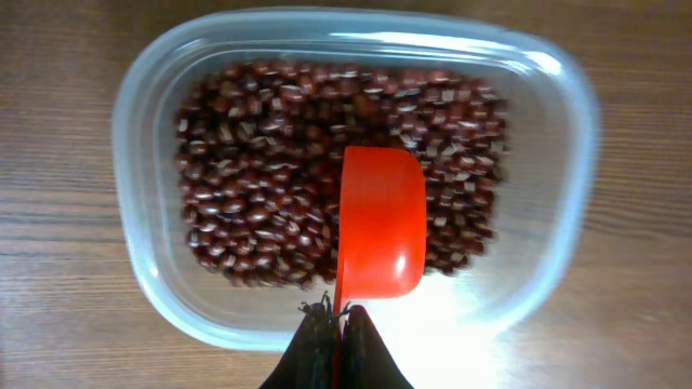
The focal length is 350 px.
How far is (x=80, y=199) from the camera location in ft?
0.590

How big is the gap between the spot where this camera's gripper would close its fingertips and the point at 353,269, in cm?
1.7

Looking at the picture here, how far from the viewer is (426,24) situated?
16.6 cm

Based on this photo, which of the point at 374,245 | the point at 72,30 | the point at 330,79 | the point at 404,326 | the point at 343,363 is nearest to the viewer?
the point at 343,363

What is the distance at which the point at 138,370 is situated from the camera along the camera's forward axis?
21.4 centimetres

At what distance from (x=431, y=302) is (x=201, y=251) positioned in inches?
5.71

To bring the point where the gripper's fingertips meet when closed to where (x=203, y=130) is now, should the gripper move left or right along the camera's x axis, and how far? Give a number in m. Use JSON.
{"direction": "left", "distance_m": 0.051}

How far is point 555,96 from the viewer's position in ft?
0.627

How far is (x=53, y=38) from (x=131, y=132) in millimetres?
52

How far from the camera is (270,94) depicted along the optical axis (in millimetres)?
129

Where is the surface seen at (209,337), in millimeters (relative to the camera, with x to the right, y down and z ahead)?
(-81, 87, 210)

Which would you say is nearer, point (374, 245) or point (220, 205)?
point (374, 245)

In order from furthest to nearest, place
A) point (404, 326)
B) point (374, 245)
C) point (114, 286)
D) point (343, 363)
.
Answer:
point (404, 326), point (114, 286), point (374, 245), point (343, 363)

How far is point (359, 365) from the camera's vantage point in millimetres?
62

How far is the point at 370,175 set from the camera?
0.117 metres

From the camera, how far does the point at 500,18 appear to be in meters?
0.178

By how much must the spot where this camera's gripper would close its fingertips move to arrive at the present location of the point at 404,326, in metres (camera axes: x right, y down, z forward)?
(0.040, 0.051, 0.132)

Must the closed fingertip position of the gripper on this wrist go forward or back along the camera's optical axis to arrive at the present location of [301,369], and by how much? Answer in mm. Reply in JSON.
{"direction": "back", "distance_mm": 34}

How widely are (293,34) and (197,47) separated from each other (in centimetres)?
4.4

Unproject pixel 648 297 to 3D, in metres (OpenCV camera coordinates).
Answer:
(0.215, 0.073, 0.245)

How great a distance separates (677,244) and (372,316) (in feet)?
0.695

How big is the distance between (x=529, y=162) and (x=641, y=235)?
0.104 metres

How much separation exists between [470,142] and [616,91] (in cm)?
11.8

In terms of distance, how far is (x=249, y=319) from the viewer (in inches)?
8.33

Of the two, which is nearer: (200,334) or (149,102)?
(149,102)

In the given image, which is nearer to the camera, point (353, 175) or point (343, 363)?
point (343, 363)

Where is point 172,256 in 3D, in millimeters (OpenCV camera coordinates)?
(-95, 35, 194)
